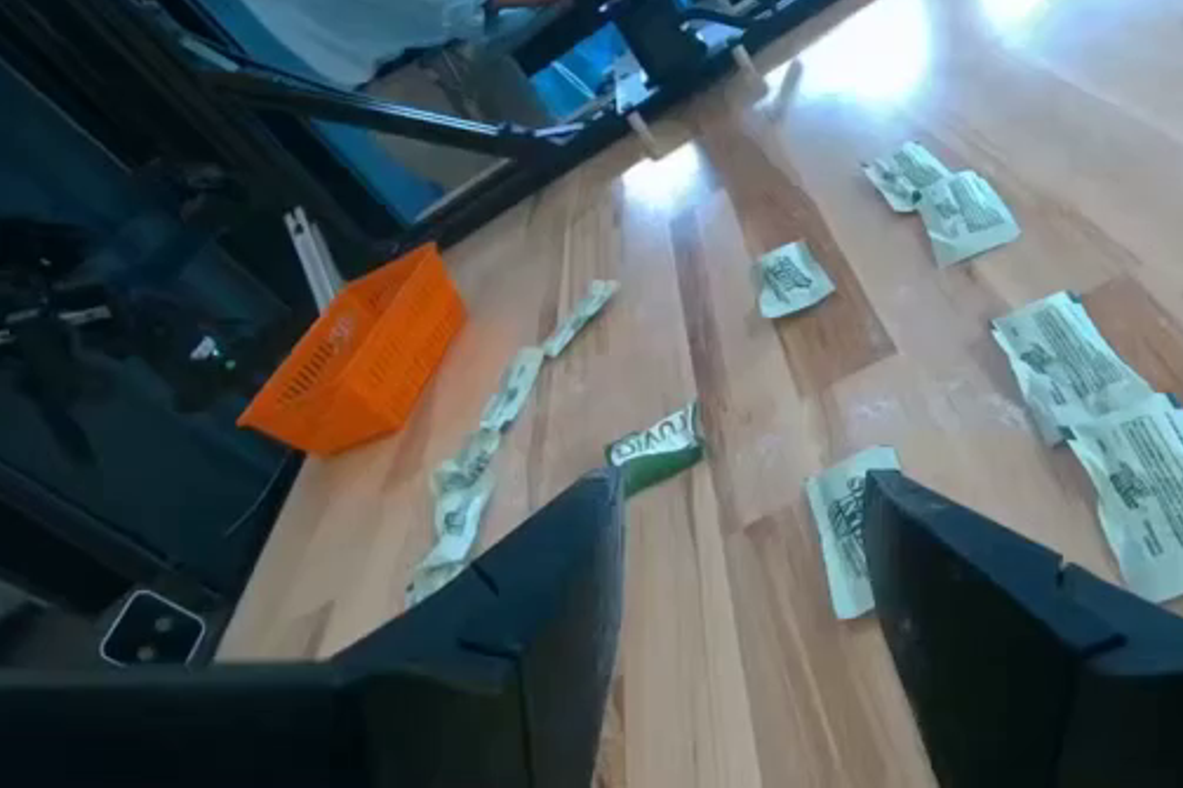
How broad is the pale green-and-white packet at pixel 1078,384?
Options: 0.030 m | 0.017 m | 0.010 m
0.030 m
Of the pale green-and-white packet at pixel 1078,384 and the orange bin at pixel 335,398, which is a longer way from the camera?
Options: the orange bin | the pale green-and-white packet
the orange bin
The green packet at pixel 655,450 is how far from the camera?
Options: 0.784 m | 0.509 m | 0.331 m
0.331 m
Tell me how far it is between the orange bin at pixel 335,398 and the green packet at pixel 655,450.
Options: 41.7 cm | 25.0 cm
25.0 cm
